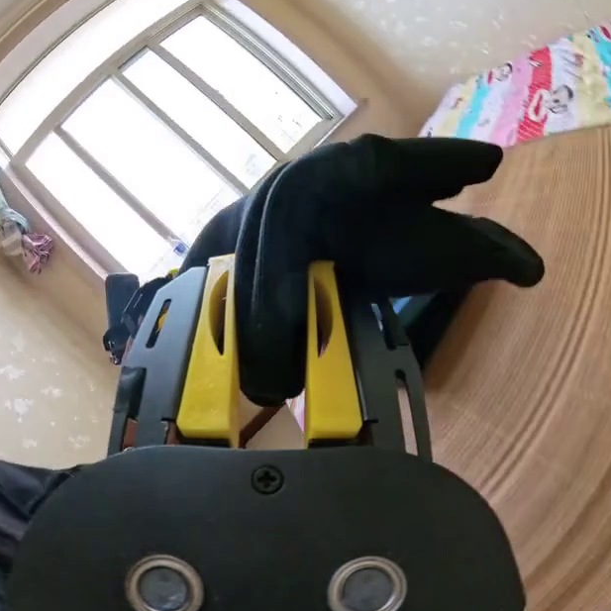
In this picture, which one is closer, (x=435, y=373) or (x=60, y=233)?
(x=435, y=373)

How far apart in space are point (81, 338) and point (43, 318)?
261 millimetres

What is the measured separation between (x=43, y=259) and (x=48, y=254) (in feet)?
0.14

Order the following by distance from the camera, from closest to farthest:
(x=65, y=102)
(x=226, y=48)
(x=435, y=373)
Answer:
1. (x=435, y=373)
2. (x=65, y=102)
3. (x=226, y=48)

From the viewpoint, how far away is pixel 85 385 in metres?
1.12

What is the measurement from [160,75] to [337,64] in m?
1.18

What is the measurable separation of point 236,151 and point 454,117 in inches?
49.87

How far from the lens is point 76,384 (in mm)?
1072

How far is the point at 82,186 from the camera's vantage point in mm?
1226

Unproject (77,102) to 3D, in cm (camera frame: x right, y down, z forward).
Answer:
(-143.7, -126.8, 105.7)

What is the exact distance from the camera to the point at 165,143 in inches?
53.48

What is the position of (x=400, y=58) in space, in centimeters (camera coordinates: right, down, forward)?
(65.6, -146.3, 123.2)

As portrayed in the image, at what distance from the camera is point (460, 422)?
0.41 meters

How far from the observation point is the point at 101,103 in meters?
1.13

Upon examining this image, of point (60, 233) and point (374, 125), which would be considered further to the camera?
point (374, 125)

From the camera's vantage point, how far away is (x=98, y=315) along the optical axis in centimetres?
132.5

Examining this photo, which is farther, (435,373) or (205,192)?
(205,192)

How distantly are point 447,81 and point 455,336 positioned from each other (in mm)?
1606

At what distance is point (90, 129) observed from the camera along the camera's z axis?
1155 mm

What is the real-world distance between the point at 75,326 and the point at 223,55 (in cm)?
202.7

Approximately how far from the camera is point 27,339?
3.027 ft

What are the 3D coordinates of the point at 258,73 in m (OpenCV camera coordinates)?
(-0.270, -1.561, 1.444)

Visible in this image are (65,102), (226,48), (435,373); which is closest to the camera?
(435,373)
